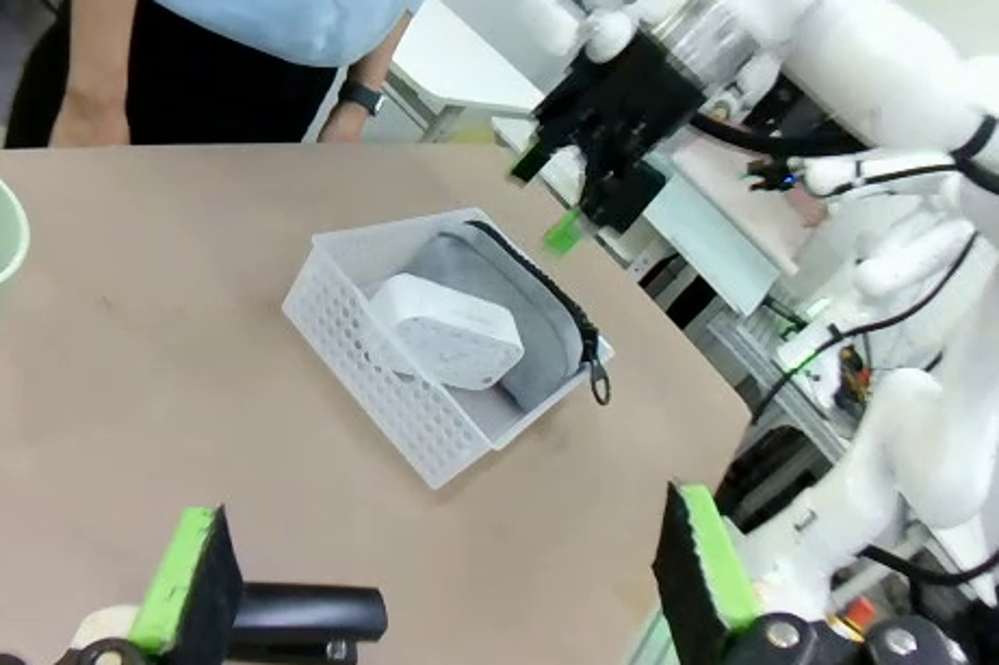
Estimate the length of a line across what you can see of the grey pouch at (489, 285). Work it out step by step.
True size ≈ 18.3 cm
Endpoints: (446, 231), (568, 381)
Size in the image = √((568 - 446)² + (381 - 231)²) = 193 px
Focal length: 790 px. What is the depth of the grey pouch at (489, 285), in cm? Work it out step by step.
Depth = focal length · true size / size in the image = 790 · 18.3 / 193 = 74.9 cm
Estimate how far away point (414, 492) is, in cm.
56.9
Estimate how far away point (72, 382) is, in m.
0.458
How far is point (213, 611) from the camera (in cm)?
11.7
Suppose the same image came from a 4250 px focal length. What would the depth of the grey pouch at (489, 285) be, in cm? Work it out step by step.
Depth = focal length · true size / size in the image = 4250 · 18.3 / 193 = 403.0 cm
